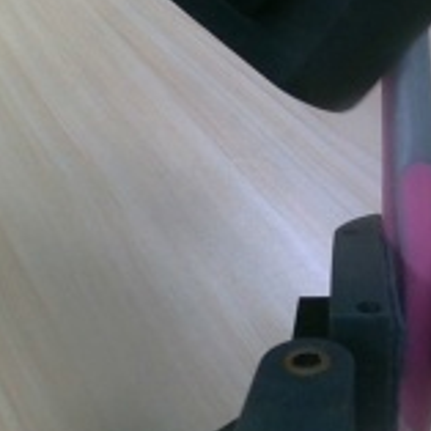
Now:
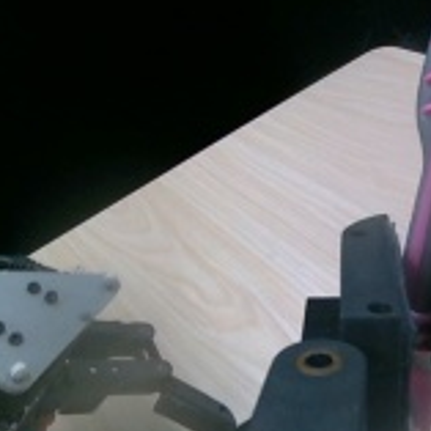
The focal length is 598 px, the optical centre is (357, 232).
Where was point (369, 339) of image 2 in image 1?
on the gripper
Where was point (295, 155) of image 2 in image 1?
out of view
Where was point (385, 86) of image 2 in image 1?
out of view
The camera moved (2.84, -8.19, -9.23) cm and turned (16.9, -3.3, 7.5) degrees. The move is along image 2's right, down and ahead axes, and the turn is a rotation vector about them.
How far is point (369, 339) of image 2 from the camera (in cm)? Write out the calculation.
In image 1: it moves with the camera, so can't triangulate
Estimated depth ≈ 7.7 cm
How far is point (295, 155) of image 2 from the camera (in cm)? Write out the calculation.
In image 1: out of view, so can't triangulate
Estimated depth ≈ 55.4 cm
